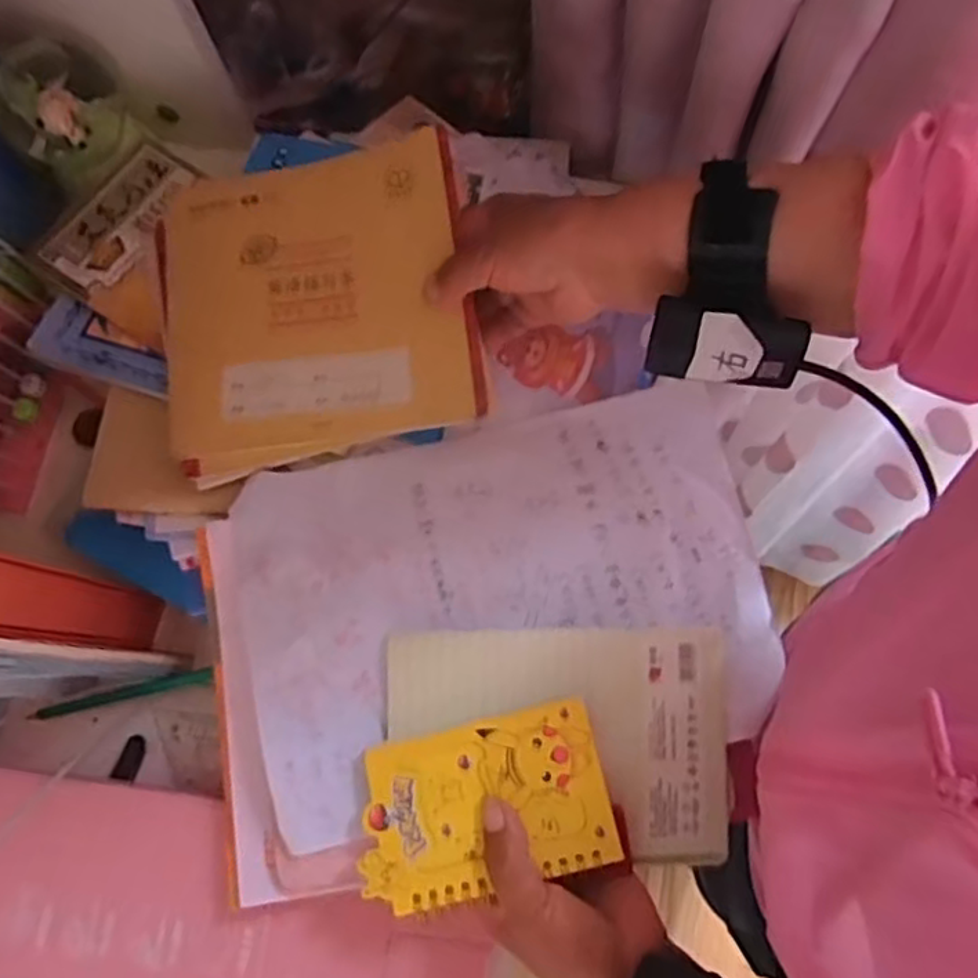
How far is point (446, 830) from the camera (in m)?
0.408
